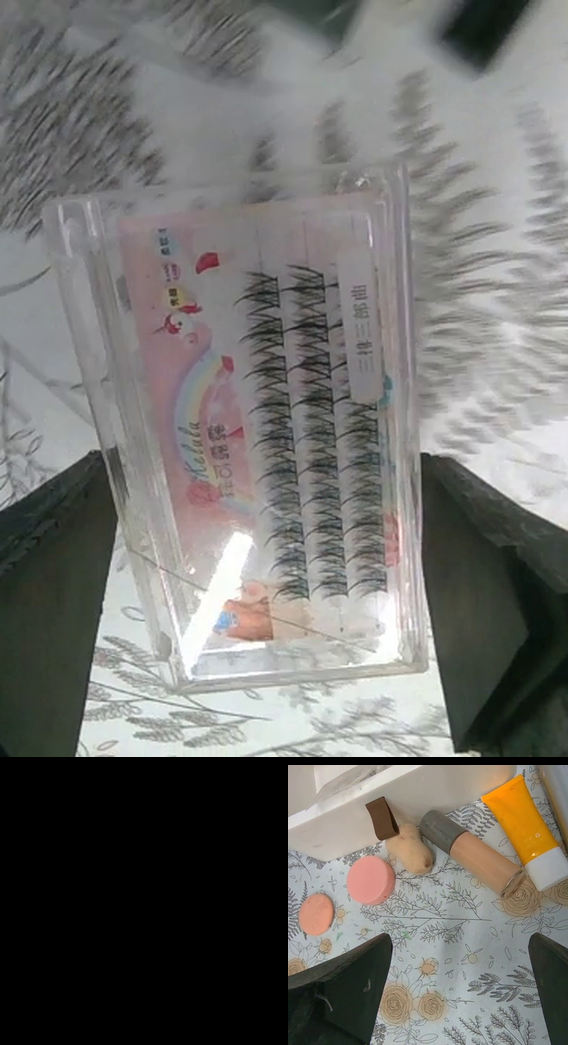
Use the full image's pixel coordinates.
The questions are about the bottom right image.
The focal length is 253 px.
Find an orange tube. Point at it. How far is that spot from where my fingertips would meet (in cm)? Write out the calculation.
Where the fingertips would meet: at (459, 939), depth: about 14.9 cm
Orange tube: at (526, 823), depth: about 23.2 cm
Forward = object depth - fingertip depth = 23.2 - 14.9 = 8.3 cm
Right of the fingertips: about 6.1 cm
Down from the fingertips: about -9.7 cm
Total distance = sqrt(forward^2 + right^2 + down^2) = sqrt(8.3^2 + 6.1^2 + (-9.7)^2) = 14.1 cm
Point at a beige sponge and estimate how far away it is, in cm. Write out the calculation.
Position in the image: (410, 849)
Opposite edges: (397, 835), (431, 867)
Size in pixels = sqrt((431 - 397)^2 + (867 - 835)^2) = 47 px
True size: about 4.5 cm
Distance = focal length * true size / size in pixels = 253 * 4.5 / 47 = 24.2 cm
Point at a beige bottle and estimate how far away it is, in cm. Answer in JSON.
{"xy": [477, 861], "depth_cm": 23.2}
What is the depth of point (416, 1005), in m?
0.257
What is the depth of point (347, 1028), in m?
0.092
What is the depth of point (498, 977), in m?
0.237
